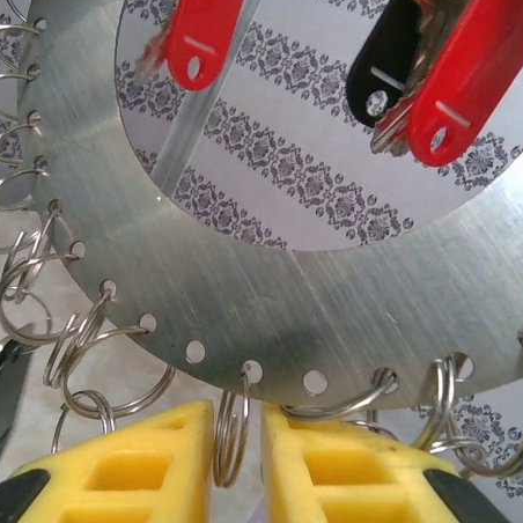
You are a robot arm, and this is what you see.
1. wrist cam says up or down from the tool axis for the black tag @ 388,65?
up
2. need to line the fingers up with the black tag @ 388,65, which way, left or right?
right
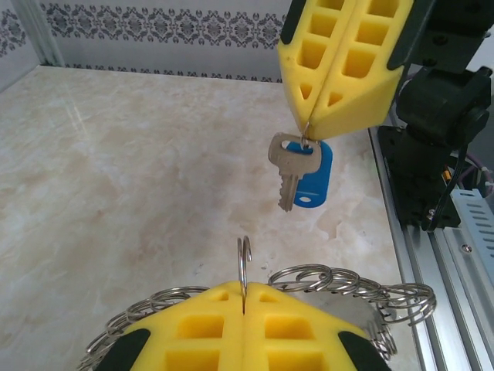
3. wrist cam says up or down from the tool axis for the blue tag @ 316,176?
up
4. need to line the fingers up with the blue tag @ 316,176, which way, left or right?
right
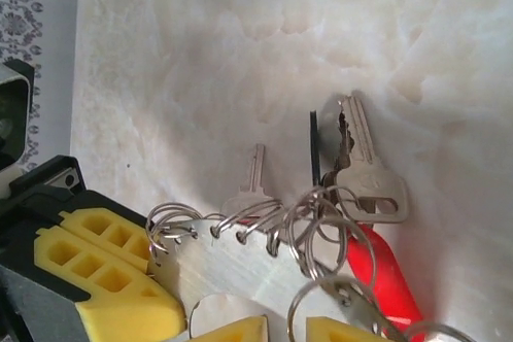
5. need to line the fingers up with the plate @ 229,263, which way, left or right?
left
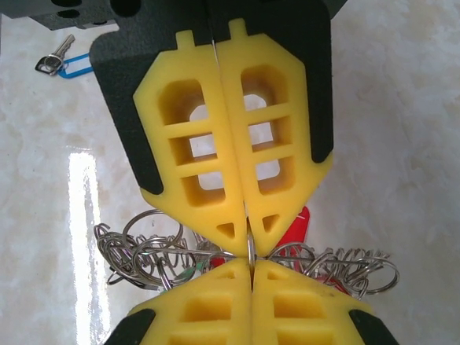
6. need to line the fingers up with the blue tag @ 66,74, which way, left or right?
left
